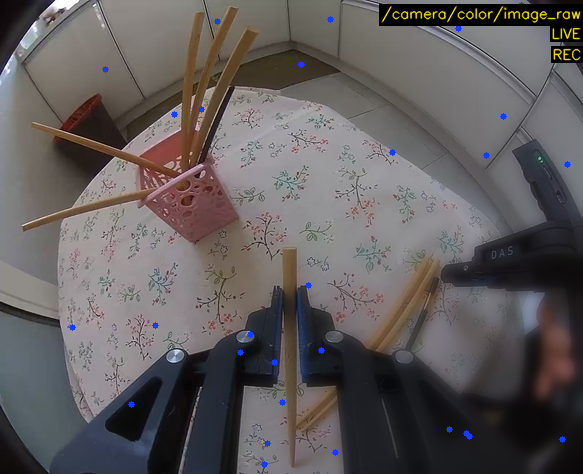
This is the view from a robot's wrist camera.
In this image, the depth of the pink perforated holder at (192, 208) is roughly 20.2 cm.
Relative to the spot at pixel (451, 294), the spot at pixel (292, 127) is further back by 10.6 cm.
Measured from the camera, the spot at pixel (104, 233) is 26.6 cm away.
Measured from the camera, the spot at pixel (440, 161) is 60.0 cm away.
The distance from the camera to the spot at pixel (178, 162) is 21.7 cm.
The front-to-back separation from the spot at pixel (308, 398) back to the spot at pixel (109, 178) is 12.1 cm.
